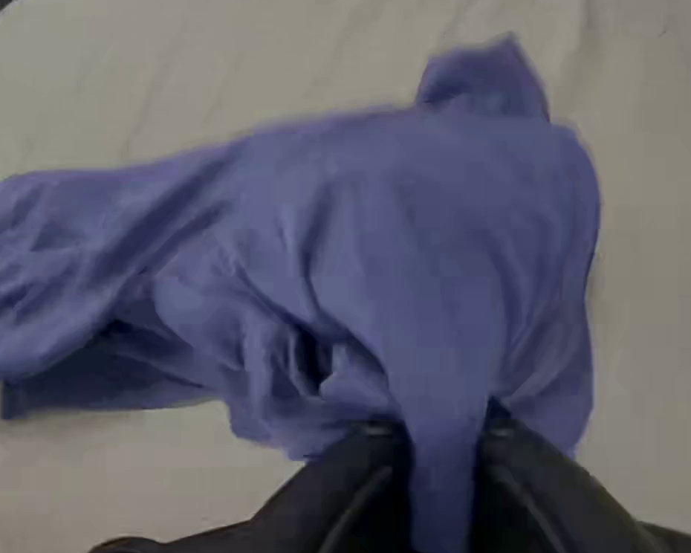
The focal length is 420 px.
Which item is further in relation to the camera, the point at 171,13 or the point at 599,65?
the point at 171,13

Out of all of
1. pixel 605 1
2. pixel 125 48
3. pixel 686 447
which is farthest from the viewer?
pixel 125 48

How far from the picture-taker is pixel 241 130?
0.818 ft

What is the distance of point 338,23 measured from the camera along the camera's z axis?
0.882 feet

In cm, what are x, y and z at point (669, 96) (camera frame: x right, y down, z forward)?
(17.9, -10.0, 17.3)

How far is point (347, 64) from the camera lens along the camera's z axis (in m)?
0.247

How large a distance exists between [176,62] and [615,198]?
1.111 feet

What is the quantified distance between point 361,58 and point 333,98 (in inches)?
1.49

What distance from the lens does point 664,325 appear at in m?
0.139

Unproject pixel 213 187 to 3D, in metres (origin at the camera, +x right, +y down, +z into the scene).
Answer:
(-0.083, -0.053, 0.254)

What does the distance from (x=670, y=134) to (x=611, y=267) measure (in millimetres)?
90

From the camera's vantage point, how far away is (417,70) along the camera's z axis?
0.227 metres

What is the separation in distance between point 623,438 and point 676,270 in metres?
0.078

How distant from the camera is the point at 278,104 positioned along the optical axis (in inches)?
9.78

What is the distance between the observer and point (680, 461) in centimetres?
11.8

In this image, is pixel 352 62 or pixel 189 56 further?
pixel 189 56

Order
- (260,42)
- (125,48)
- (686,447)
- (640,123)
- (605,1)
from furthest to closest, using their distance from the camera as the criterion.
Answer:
(125,48)
(260,42)
(605,1)
(640,123)
(686,447)

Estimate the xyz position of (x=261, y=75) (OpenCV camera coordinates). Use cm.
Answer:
(-6.3, -13.4, 26.7)

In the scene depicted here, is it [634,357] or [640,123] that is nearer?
[634,357]

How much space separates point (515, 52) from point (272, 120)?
153 millimetres

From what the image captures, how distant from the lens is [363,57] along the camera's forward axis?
24.5 centimetres

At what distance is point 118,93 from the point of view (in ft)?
1.058
